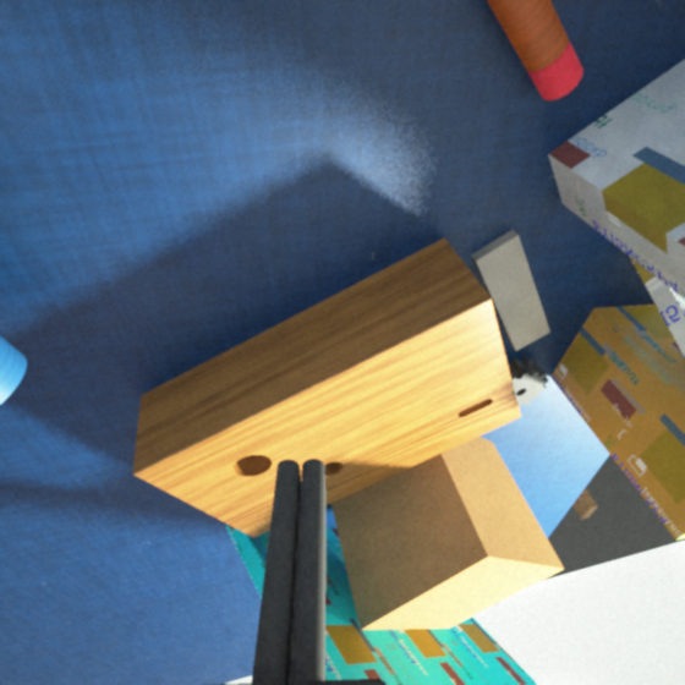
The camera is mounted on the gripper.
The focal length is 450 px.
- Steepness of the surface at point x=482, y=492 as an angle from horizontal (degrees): 90
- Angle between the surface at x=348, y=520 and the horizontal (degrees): 90
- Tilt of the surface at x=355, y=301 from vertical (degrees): 0
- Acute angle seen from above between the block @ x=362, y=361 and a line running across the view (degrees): 24
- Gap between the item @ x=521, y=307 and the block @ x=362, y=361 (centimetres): 0.8
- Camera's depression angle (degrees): 45
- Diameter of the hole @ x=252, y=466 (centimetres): 1.6
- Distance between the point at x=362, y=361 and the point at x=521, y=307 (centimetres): 9.6
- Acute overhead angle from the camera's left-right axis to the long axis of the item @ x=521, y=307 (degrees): 59
